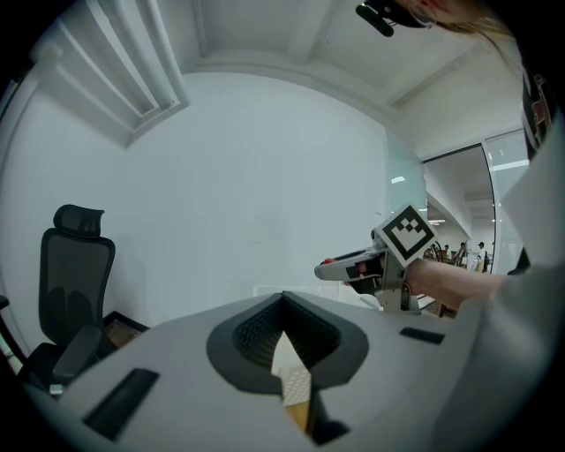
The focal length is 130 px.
What's the depth to the surface at x=187, y=294, in centimeters?
Answer: About 74.8 centimetres.
What's the camera depth reading for the surface at x=273, y=158, in centimeters?
Answer: I'd estimate 87.2 centimetres.
What's the range from the camera to the surface at x=286, y=163, in centimeters?
Answer: The depth is 89.3 centimetres.
